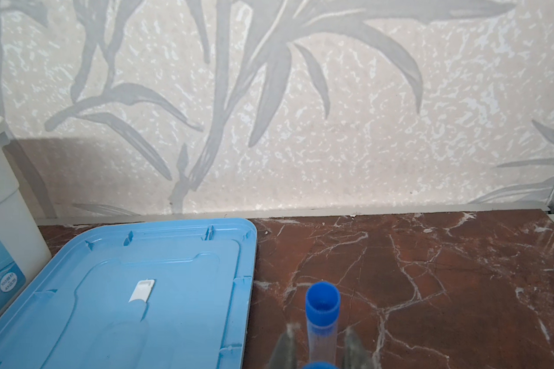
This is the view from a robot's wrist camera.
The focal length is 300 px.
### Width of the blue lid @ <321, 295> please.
1.5 cm

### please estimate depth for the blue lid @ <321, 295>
13.4 cm

